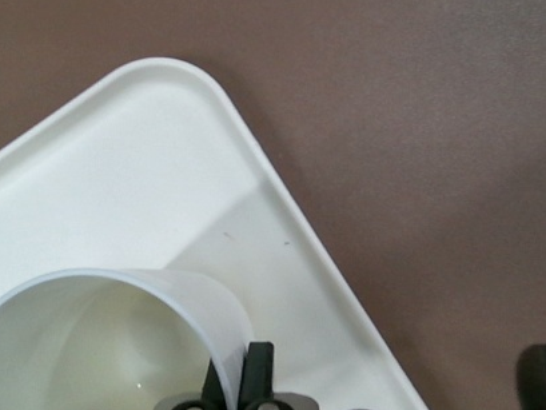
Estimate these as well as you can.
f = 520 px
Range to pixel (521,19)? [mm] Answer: 195 millimetres
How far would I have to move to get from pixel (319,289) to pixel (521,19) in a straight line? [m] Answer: 0.131 metres
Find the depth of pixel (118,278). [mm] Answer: 136 millimetres
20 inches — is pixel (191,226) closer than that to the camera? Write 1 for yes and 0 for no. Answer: 1
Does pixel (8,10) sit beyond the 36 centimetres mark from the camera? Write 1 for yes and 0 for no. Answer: 0
